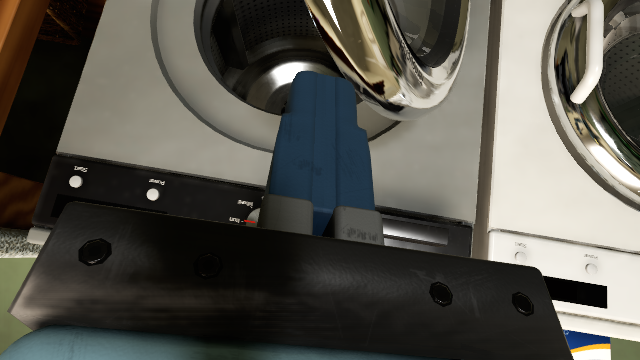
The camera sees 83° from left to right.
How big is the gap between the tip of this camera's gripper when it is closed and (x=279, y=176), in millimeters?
50

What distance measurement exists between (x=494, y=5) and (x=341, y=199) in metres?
0.718

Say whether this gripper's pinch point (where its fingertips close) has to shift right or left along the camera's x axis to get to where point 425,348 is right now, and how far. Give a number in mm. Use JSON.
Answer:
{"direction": "right", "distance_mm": 20}

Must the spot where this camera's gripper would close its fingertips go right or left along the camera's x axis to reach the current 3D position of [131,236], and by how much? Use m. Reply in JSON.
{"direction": "left", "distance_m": 0.029}

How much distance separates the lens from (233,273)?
0.062 meters

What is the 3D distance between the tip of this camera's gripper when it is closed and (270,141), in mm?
410

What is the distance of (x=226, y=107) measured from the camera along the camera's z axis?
0.540m

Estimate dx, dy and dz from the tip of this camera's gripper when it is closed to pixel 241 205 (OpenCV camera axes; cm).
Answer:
(-10.5, 5.8, 36.9)

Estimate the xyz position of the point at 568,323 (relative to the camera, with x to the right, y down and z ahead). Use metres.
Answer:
(0.350, 0.202, 0.510)

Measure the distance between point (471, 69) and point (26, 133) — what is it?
1248mm

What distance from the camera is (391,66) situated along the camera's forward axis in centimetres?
28.8

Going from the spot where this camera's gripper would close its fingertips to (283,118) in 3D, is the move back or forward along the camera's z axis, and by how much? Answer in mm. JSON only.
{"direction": "back", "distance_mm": 32}

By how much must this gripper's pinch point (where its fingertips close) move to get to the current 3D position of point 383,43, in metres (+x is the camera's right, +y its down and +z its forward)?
(0.050, -0.079, 0.141)

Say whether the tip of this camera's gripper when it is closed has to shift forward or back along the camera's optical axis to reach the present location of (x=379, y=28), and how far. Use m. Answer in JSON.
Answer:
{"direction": "forward", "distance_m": 0.132}

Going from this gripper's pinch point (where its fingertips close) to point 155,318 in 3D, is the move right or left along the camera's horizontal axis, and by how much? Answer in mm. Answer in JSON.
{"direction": "left", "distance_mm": 22}

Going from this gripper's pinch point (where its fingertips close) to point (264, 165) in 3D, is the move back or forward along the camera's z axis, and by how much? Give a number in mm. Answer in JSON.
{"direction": "forward", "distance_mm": 386}

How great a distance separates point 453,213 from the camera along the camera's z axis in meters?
0.516

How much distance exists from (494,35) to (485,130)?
173 millimetres

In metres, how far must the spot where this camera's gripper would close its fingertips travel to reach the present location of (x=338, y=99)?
0.023

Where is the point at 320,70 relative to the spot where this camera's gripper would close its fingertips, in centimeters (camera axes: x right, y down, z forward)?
(0.4, -27.7, 86.2)
